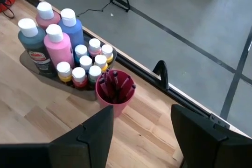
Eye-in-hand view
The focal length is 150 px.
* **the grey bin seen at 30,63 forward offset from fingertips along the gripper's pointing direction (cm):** 24.4
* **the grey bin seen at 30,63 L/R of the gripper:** left
